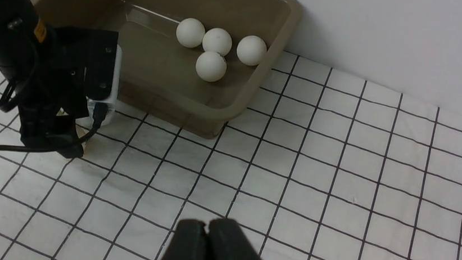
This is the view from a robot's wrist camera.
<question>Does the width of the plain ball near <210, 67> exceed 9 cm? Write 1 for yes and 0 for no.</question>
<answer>0</answer>
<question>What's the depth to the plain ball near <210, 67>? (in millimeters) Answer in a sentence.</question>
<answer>The plain ball near <210, 67> lies at roughly 655 mm from the camera.</answer>
